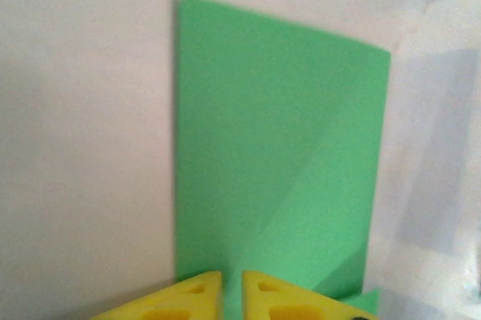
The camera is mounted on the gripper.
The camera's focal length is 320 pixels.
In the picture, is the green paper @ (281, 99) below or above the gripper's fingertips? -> Above
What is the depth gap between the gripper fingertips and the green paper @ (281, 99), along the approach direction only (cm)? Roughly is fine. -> 3cm
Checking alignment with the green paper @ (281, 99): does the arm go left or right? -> Right
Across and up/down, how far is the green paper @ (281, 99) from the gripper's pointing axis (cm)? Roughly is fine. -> Right by 2cm; up by 5cm
